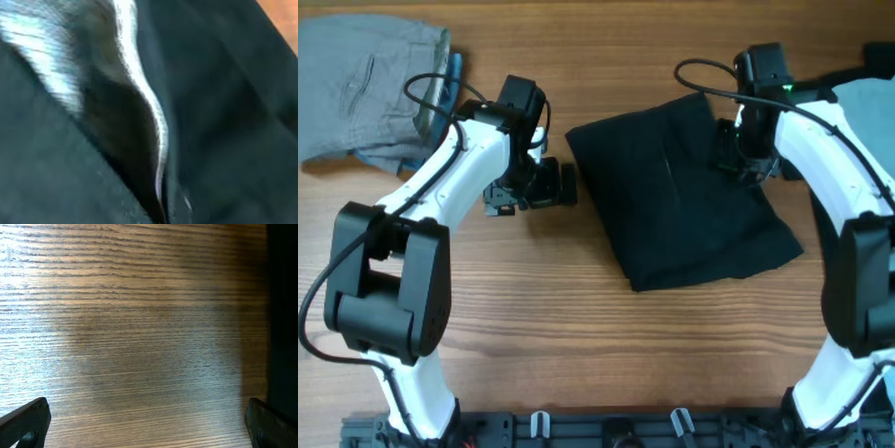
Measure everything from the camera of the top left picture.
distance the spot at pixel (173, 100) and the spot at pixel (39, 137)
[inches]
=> 2.0 in
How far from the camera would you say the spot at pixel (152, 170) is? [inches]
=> 6.1 in
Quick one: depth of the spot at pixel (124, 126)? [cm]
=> 15.5 cm
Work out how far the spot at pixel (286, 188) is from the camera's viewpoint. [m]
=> 0.152 m
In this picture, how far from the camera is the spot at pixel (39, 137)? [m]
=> 0.163 m
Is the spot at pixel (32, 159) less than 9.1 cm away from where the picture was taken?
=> No
